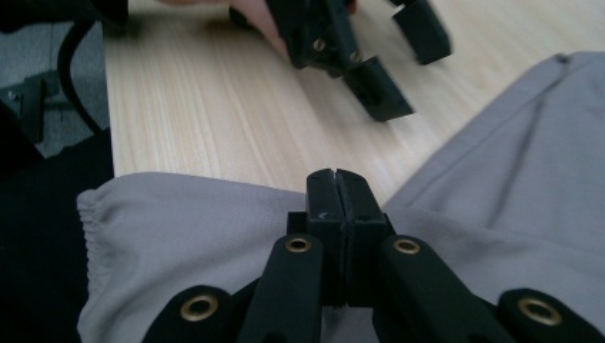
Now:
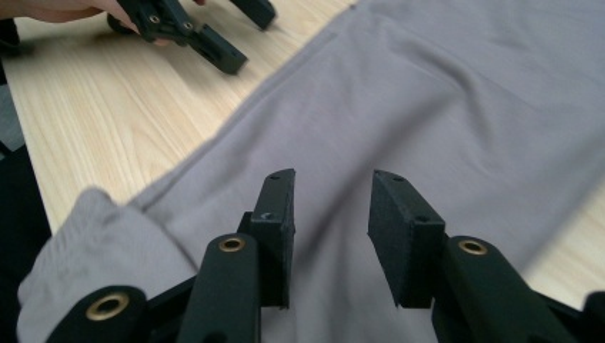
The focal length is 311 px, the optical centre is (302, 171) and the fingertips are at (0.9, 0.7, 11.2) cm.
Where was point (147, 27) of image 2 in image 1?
[304, 53]
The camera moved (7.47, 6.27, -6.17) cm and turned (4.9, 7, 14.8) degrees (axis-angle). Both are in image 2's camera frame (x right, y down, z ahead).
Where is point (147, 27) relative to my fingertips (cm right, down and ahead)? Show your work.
Match in image 1: (304, 53)
Lens distortion: small
Without the rotation = (304, 53) rotated by (-4.9, -7, -14.8) degrees = (240, 89)
Parallax in x = 240 - 147 = 93 px
Pixels from centre = 240 - 302 = -62 px
Depth = (focal length × move right - pixels from centre × move ahead) / parallax = (311 × 7.47 - (-62) × (-6.17)) / 93 = (2323.17 - 382.54) / 93 = 1940.63 / 93 = 20.9 cm
Right of the camera = (x - centre x) × depth / focal length = (147 - 302) × 20.9 / 311 = -10.4 cm
Down from the camera = (y - centre y) × depth / focal length = (27 - 171) × 20.9 / 311 = -9.7 cm
Offset = (right, down, depth) - fingertips = (-10.4, -9.7, 20.9) - (0.9, 0.7, 11.2) = (-11.3, -10.4, 9.7) cm
Would the fingertips close on that exact spot? no
